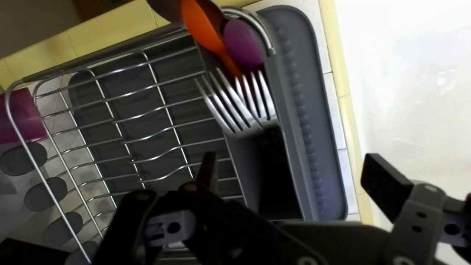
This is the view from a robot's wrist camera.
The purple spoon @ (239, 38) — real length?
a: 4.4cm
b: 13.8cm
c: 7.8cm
a: 4.4cm
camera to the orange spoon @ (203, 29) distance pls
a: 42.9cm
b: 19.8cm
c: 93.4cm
b: 19.8cm
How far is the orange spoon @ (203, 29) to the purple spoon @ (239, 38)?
2.8cm
